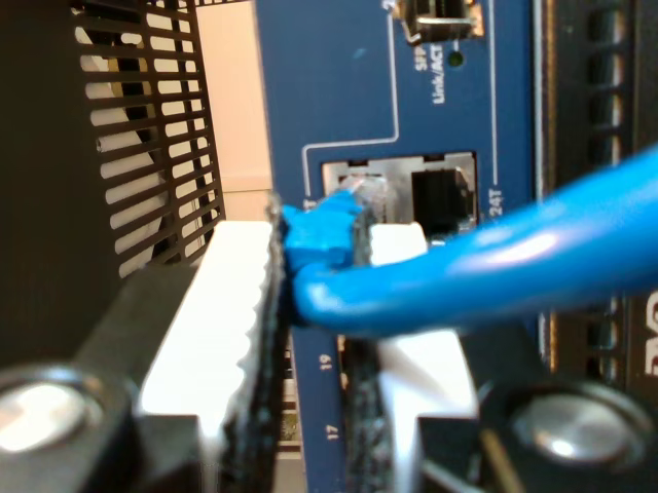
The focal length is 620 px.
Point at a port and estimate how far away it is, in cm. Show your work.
Position in the image: (430, 21)
Endpoints: (402, 22), (482, 22)
Size in pixels = 482 - 402 = 80 px
Actual size ~ 1.2 cm
Depth = focal length * actual size / size in pixels = 620 * 1.2 / 80 = 9.3 cm
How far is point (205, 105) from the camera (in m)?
0.51
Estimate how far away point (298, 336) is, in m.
0.12
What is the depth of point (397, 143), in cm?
10.4
